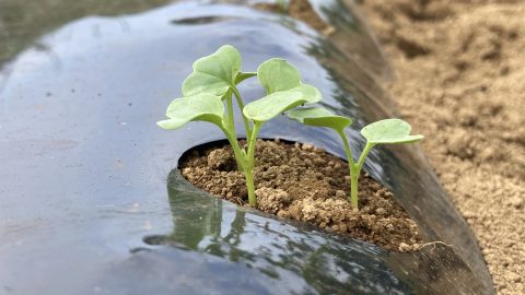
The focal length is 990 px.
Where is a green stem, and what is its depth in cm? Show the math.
Pixel: (252, 164)
Opposite edges: (249, 204), (255, 121)
Size in the image = √((255 - 249)² + (204 - 121)²) = 83 px
Physical size ≈ 2.6 cm
Depth = focal length × physical size / size in the image = 990 × 2.6 / 83 = 31.0 cm
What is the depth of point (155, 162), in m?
0.33
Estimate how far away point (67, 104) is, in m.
0.37
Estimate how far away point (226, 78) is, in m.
0.32
